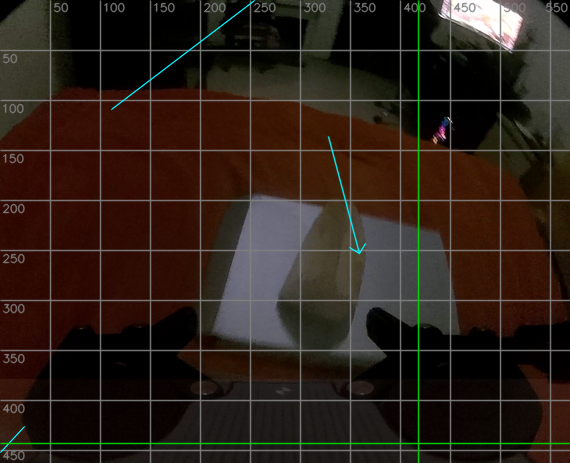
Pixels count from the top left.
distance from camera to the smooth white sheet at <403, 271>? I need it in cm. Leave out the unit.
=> 36.6
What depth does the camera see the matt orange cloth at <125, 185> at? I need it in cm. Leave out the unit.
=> 40.2
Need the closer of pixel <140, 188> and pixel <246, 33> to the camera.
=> pixel <140, 188>
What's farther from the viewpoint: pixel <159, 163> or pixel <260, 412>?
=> pixel <159, 163>
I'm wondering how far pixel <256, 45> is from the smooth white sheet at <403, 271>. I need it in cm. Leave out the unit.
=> 259.1
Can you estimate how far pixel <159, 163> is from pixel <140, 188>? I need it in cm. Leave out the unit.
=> 7.1
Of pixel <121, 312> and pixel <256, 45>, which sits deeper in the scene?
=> pixel <256, 45>
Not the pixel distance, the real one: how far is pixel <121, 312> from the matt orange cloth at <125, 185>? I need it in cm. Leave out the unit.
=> 23.6
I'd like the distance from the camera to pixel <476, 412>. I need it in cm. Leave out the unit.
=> 4.0
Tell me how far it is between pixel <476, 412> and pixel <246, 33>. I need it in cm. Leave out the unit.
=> 275.9
